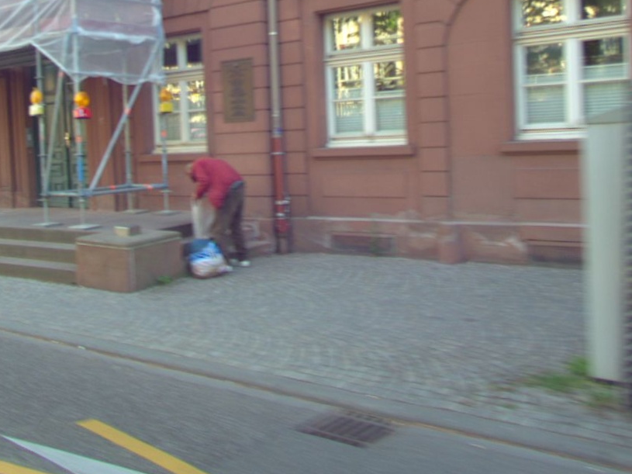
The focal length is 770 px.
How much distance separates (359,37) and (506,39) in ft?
7.37

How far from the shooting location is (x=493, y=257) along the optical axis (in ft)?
29.2

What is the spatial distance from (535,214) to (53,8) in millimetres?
7462

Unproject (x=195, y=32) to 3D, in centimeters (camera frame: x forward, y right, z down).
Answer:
(1053, -167, -278)

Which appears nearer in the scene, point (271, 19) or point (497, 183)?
point (497, 183)

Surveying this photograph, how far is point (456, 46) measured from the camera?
8819mm

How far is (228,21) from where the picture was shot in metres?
10.0

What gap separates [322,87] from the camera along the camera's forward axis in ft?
32.3

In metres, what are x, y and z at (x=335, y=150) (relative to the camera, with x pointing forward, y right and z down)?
(9.76, 0.24, -1.05)

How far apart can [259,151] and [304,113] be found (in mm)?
759

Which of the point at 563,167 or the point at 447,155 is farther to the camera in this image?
the point at 447,155

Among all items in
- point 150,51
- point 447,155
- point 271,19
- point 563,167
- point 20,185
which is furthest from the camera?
point 20,185

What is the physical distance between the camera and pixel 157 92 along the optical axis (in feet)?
36.9

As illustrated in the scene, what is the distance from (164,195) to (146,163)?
1.75ft

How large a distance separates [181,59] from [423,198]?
478 cm

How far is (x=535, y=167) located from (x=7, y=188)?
8.81 meters

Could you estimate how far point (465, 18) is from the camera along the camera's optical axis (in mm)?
8714

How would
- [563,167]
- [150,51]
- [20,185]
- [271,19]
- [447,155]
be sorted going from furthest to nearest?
[20,185] > [150,51] > [271,19] > [447,155] > [563,167]

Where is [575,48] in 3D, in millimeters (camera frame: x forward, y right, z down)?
(8382, 2683, -1923)

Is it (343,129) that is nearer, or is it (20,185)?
(343,129)

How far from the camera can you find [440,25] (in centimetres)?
886

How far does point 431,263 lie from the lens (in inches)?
358

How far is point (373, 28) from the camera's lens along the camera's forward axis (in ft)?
31.4
